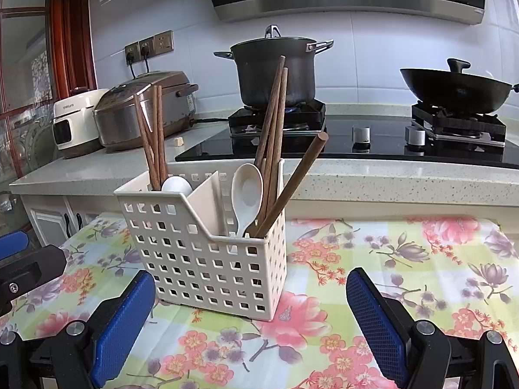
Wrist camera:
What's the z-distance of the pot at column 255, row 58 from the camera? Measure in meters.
Approximately 0.524m.

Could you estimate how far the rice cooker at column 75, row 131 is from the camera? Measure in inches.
Approximately 30.1in.

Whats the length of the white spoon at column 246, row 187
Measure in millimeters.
Approximately 65mm.

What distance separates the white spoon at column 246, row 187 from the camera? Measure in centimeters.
Approximately 25.7cm.

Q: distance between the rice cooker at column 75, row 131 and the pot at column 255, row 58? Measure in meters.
Approximately 0.672m.

